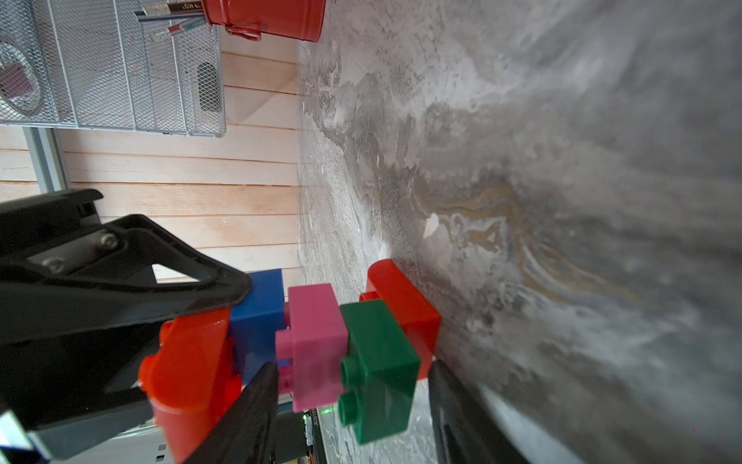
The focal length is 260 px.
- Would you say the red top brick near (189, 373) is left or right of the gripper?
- left
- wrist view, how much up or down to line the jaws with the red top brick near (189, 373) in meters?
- 0.015 meters up
